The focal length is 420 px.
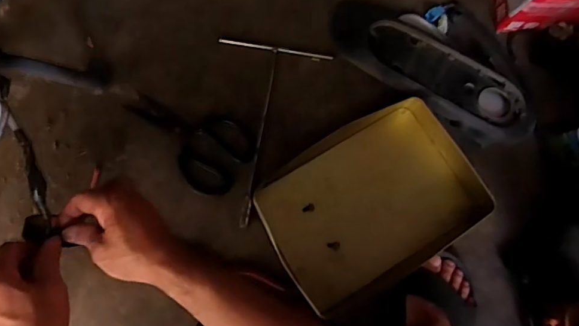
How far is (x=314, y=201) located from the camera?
2.186 ft

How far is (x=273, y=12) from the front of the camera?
2.254 feet

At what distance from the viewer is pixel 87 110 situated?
67.5 cm

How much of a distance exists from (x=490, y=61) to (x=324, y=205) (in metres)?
0.401

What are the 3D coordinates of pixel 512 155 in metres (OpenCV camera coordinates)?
(0.364, -0.014, 0.694)

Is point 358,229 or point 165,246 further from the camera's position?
point 358,229

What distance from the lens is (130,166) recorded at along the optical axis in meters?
0.669

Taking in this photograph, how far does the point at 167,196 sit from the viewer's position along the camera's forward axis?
2.193 ft

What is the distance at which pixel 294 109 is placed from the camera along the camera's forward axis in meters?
0.700

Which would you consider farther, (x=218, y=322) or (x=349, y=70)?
(x=349, y=70)

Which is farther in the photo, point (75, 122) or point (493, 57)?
point (493, 57)

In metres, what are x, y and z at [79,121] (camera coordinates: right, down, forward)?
(-0.344, -0.069, 0.670)

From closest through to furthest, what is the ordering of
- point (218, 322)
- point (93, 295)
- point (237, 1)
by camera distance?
point (218, 322) < point (93, 295) < point (237, 1)

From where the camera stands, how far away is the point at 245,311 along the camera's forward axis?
1.253ft

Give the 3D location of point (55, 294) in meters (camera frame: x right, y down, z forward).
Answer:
(-0.212, 0.119, 0.382)

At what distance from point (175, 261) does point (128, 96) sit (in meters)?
0.387

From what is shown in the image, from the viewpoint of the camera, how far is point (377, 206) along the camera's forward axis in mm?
676

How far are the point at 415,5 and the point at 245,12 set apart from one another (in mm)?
309

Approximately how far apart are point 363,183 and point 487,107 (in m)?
0.242

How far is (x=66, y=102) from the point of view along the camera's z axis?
678 mm

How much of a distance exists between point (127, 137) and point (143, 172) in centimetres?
6.3

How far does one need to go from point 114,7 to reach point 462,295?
745 mm

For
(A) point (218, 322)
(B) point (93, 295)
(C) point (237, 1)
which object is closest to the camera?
(A) point (218, 322)
